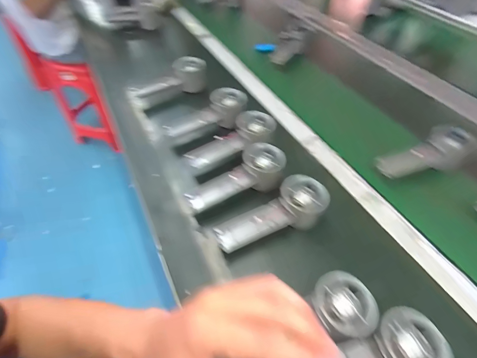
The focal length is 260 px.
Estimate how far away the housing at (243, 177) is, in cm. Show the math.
Edge pixels: (192, 214), (279, 149)
True size ≈ 17.6 cm
Apparent size = √((279 - 192)² + (214 - 149)²) = 109 px
Depth = focal length · true size / apparent size = 260 · 17.6 / 109 = 42.0 cm
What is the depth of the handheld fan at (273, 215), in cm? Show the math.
Edge pixels: (224, 252), (323, 185)
True size ≈ 17.2 cm
Apparent size = √((323 - 224)² + (252 - 185)²) = 120 px
Depth = focal length · true size / apparent size = 260 · 17.2 / 120 = 37.3 cm
